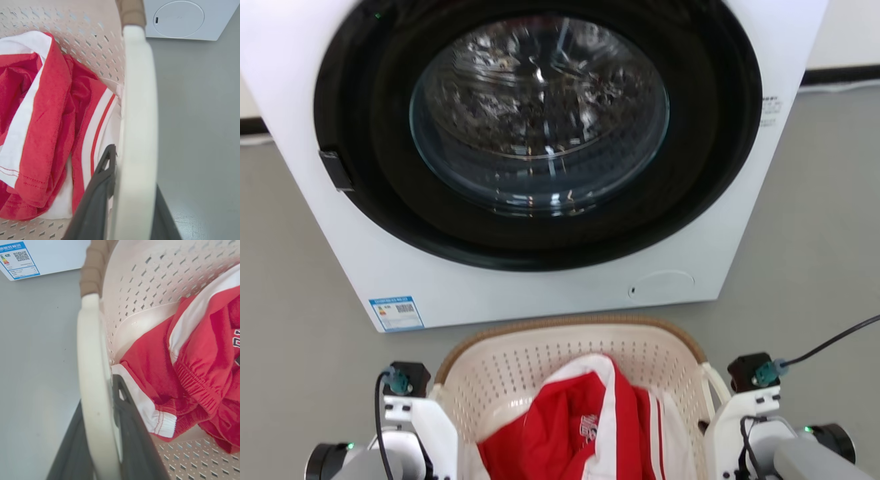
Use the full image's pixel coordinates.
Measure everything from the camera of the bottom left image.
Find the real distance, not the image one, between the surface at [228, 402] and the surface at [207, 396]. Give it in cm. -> Straight line: 4cm.
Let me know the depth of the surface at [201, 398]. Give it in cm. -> That's 16cm.
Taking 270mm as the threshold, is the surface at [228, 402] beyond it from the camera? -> no
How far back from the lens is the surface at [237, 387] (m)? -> The depth is 0.17m.
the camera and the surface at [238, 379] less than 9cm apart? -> no
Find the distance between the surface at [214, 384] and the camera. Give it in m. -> It's roughly 0.16m from the lens.
